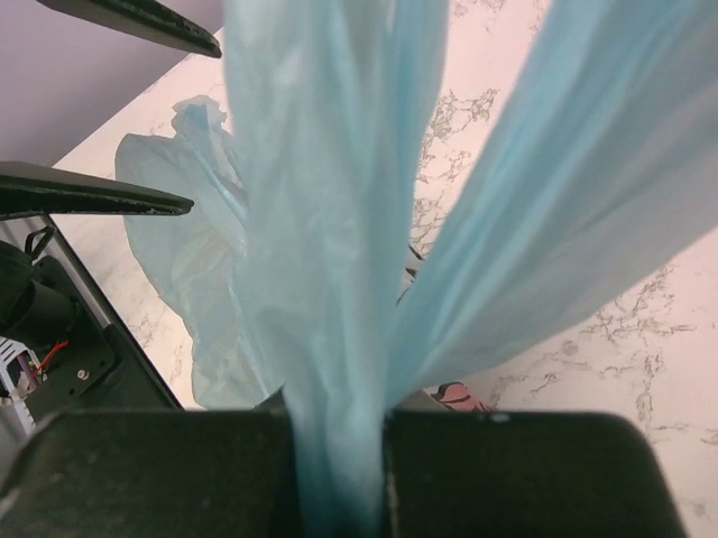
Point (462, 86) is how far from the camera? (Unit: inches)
20.4in

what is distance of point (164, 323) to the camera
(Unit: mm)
469mm

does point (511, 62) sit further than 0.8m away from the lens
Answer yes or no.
no

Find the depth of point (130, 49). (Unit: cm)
66.8cm

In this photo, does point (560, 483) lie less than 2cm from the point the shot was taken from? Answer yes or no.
no

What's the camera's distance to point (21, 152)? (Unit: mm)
650mm

